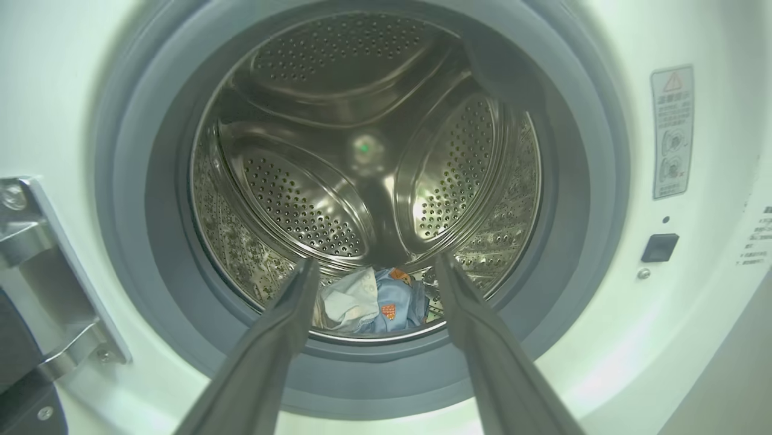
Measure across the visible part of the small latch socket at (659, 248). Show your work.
Real span ≈ 2.2 cm
Edge pixels: (653, 262), (666, 233)
Span in the image = √((666 − 653)² + (262 − 233)²) = 32 px
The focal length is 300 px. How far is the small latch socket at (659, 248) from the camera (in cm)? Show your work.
Depth = focal length × real span / span in the image = 300 × 2.2 / 32 = 20.6 cm
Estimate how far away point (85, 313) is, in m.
0.178
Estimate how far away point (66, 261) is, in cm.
16.4
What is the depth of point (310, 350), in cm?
29.0
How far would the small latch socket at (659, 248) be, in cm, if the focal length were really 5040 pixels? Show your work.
Depth = focal length × real span / span in the image = 5040 × 2.2 / 32 = 346.5 cm
